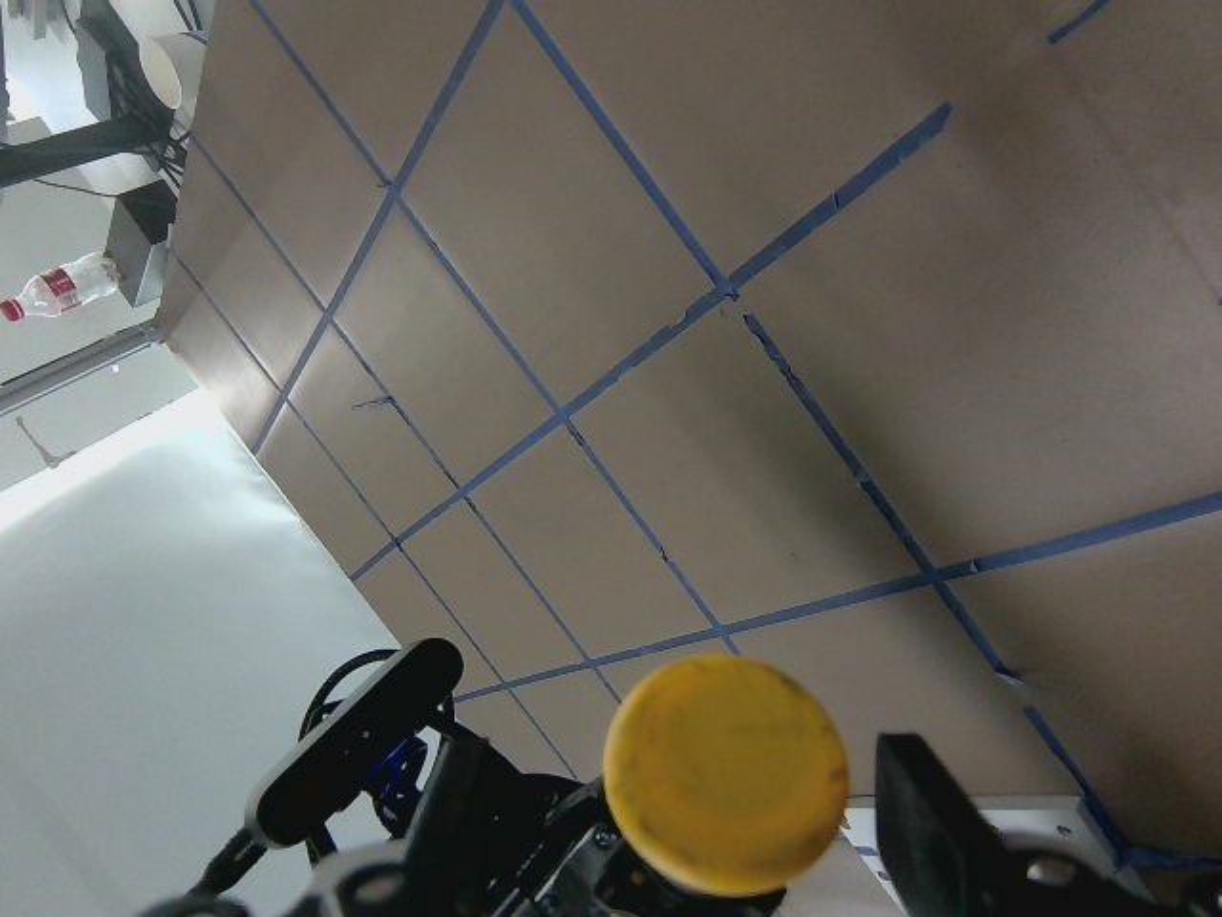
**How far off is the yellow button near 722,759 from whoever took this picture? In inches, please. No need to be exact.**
6 in

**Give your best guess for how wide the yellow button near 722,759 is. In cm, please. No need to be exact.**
4 cm

